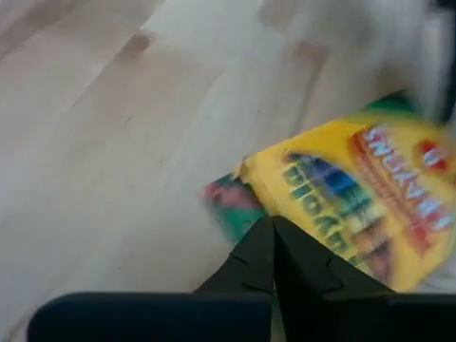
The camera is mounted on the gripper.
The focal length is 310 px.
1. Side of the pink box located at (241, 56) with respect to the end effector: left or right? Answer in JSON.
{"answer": null}
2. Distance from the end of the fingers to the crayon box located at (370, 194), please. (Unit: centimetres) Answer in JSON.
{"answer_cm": 4.1}
